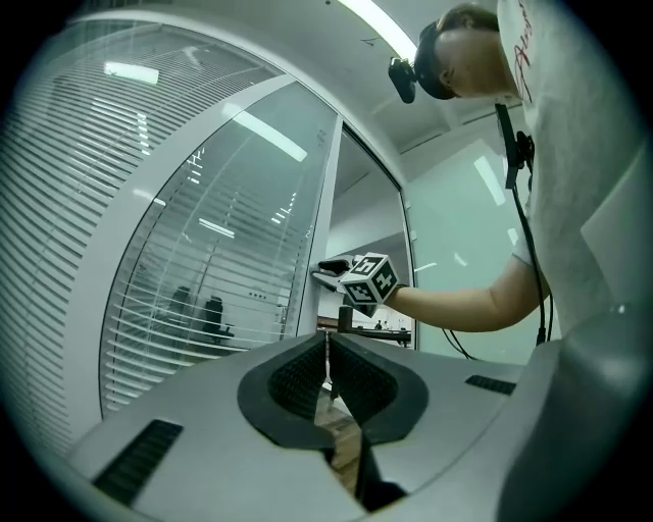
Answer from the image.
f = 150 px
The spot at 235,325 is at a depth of 28.9 centimeters.
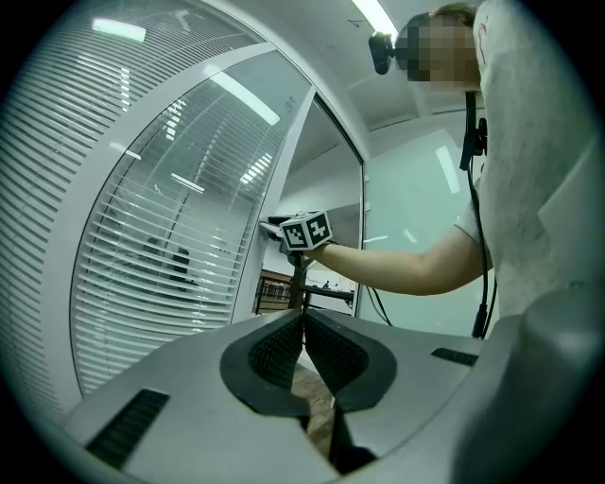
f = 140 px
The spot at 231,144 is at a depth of 36.8 centimeters.
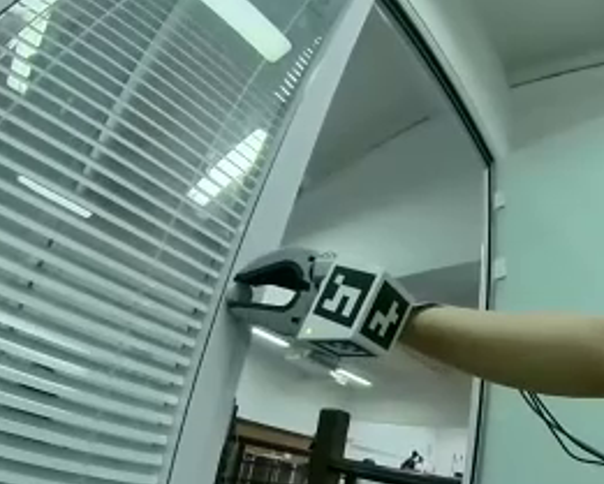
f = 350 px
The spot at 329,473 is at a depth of 164.0 centimeters.
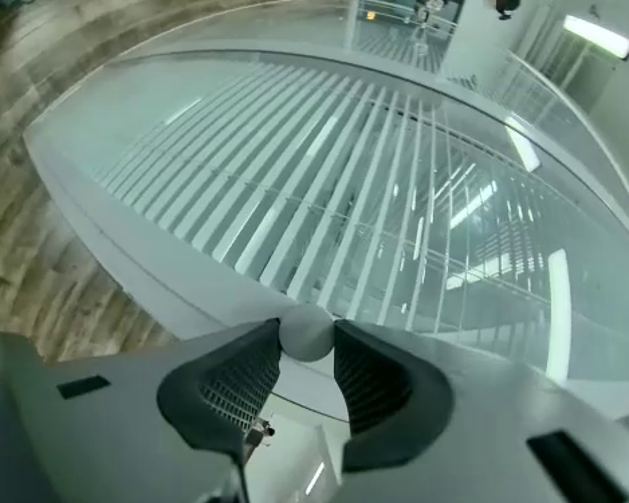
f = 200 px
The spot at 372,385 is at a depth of 7.9 centimeters.
